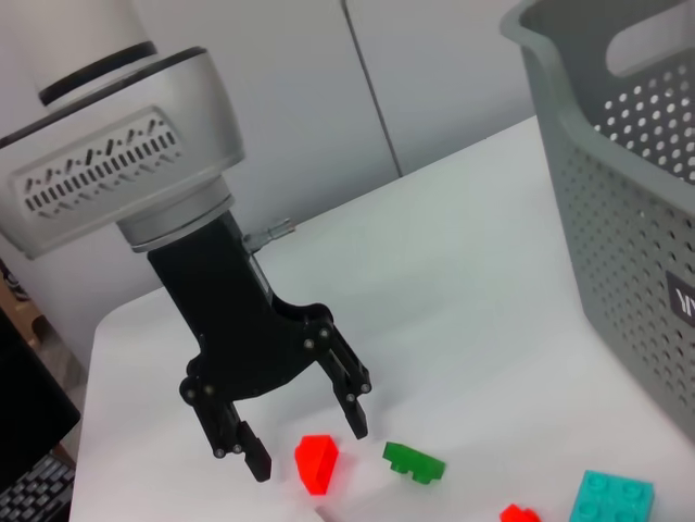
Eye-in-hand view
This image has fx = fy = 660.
- Actual length of the red block at (317, 462), please. [cm]
- About 3.4 cm.
- how wide is the red block at (317, 462), more than 3.6 cm?
- Nope.
- From where this photo was taken, how far away is the red block at (317, 462)? [cm]
- About 38.3 cm.
